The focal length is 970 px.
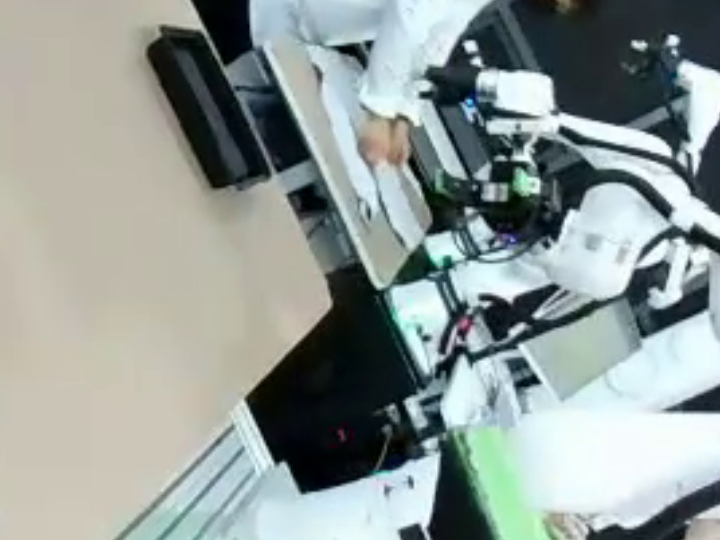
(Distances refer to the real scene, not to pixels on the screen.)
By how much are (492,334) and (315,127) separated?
2.512ft

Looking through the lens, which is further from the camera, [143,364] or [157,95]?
[157,95]

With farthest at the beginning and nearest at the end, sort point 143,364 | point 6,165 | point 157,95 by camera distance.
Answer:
point 157,95, point 143,364, point 6,165

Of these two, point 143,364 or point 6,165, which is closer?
point 6,165

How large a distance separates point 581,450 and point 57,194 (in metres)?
0.598

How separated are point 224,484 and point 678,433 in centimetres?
48.1

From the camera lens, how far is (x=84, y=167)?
2.341 ft

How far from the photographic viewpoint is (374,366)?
6.674 feet

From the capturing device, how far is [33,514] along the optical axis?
49.4cm

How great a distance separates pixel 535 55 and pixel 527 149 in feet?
13.004

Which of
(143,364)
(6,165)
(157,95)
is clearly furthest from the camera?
(157,95)

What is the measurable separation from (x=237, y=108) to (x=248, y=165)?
6.7cm

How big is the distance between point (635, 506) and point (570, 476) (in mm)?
79

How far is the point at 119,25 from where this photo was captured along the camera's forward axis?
2.984 feet

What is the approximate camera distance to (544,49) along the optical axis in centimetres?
495.3

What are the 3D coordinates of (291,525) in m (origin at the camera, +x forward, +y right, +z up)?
(1.035, -0.068, -0.278)

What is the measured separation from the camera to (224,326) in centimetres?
85.4

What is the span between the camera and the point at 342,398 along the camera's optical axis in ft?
6.719

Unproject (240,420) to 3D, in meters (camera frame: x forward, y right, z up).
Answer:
(1.108, -0.134, -0.174)

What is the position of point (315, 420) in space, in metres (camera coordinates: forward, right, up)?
(2.065, -0.089, -0.321)

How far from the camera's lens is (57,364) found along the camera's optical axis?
22.74 inches

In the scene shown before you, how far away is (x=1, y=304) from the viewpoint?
54.3cm
